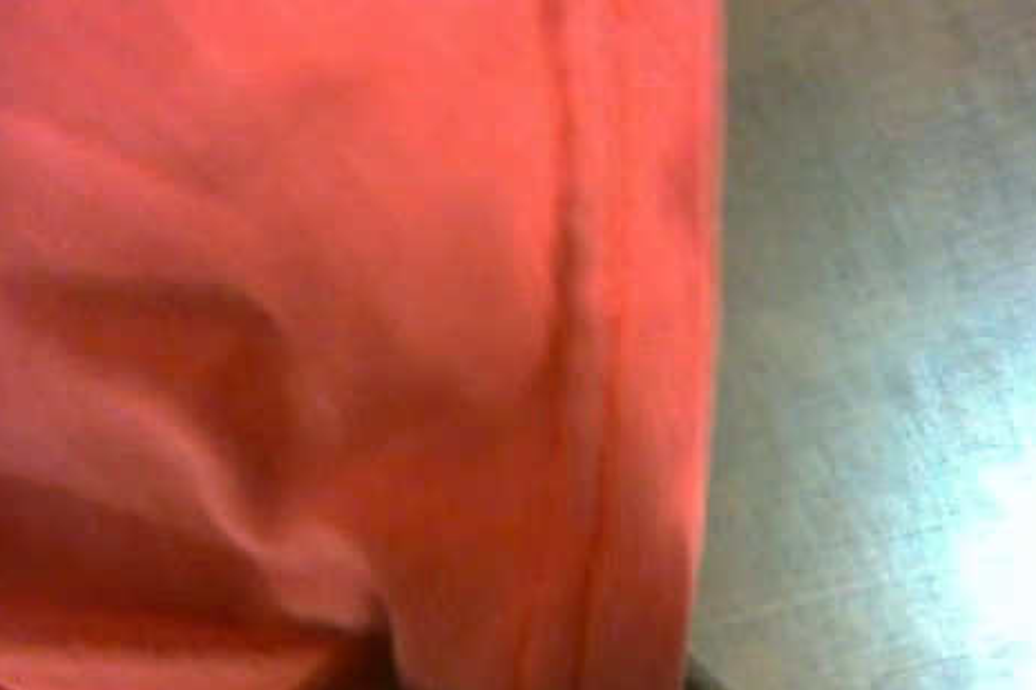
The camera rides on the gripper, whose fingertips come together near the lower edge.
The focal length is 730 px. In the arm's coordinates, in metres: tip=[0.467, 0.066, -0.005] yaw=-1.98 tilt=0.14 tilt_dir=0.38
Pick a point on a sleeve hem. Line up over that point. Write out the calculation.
Sleeve hem: pixel (581, 447)
Spot straight below the gripper: (505, 663)
Offset right in the picture ~ 0.008 m
Offset up in the picture ~ 0.032 m
Picture right, in the arm's axes = (cos(yaw), sin(yaw)) = (cos(-1.98), sin(-1.98)) = (-0.398, -0.917)
Picture up, in the arm's axes = (-sin(yaw), cos(yaw)) = (0.917, -0.398)
Move = offset right * picture right + offset up * picture up = 0.008 * (-0.398, -0.917) + 0.032 * (0.917, -0.398) = (0.026, -0.020) m
Goal = tip + move = (0.467, 0.066) + (0.026, -0.020) = (0.493, 0.046) m
Distance to move = sqrt(0.026**2 + (-0.020)**2) = 0.033 m
Lined up before moving (within 0.02 m)? 0.033 >= 0.02, so no
